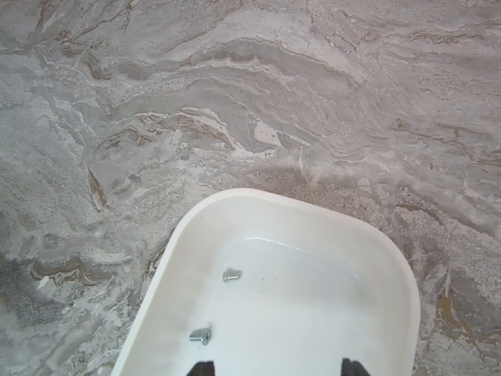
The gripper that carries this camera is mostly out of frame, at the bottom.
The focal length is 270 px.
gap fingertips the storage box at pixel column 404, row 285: 10.7cm.
